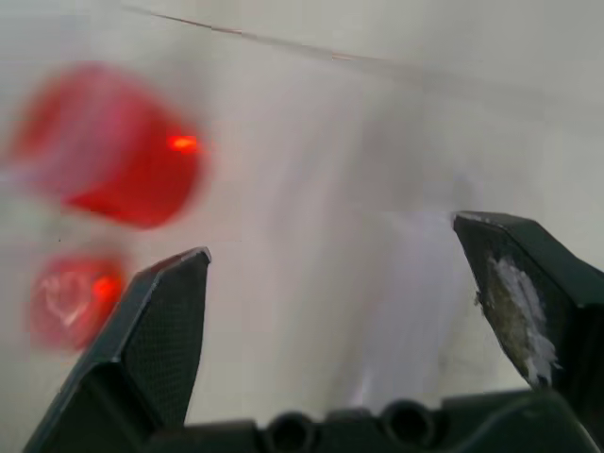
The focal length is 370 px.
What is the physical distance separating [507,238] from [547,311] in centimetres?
1.6

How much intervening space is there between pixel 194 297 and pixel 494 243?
6.9 centimetres

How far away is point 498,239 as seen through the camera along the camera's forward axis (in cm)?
7.8

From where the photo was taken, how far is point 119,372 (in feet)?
0.192

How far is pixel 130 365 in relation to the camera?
0.060 m

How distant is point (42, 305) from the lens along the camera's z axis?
0.204 meters

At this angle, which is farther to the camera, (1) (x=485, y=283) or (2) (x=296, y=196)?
(2) (x=296, y=196)

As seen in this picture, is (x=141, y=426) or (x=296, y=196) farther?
(x=296, y=196)

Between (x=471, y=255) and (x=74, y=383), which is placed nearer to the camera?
(x=74, y=383)

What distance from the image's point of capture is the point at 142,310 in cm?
6.7

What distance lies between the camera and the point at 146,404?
2.44 inches

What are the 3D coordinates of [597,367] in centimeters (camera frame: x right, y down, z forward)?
(4.8, 2.2, 5.8)

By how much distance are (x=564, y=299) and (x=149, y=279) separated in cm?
7.5

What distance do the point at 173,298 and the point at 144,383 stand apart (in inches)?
0.74

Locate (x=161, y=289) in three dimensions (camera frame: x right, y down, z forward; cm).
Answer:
(-2.7, 1.3, 7.4)

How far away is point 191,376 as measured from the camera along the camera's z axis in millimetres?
80

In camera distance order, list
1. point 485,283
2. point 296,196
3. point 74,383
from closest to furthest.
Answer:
point 74,383
point 485,283
point 296,196

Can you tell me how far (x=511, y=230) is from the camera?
2.95 inches

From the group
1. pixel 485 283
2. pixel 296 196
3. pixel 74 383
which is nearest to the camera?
pixel 74 383

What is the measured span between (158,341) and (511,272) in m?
0.070

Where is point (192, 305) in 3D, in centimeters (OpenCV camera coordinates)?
(-2.4, 1.9, 8.7)

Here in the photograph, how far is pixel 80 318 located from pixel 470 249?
19.6cm

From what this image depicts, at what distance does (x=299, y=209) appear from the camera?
18.4 centimetres
